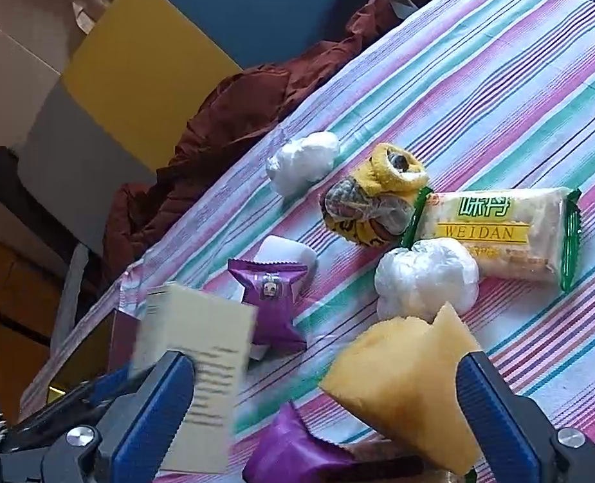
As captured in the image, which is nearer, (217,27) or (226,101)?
(226,101)

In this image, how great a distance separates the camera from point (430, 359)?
0.14 m

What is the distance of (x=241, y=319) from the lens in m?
0.20

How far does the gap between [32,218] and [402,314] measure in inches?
55.11

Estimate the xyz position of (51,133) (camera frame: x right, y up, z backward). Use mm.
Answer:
(-737, 320, -982)

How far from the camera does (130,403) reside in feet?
0.28

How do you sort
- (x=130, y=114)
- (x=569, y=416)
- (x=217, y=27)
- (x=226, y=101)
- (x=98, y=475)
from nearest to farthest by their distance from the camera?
(x=98, y=475), (x=569, y=416), (x=226, y=101), (x=217, y=27), (x=130, y=114)

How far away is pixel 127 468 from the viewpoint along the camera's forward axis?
0.07 m

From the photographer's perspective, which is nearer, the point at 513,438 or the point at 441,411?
the point at 513,438

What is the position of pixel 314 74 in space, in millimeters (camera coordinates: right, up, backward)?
(23, 244, -542)

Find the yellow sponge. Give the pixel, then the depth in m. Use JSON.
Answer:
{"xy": [405, 388], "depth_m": 0.136}

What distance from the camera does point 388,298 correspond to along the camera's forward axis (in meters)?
0.21

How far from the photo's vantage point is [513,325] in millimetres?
179

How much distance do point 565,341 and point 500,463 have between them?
0.11m

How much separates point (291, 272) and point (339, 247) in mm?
46

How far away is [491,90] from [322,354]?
9.44 inches

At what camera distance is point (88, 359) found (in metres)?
0.47

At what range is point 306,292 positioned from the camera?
1.000 ft
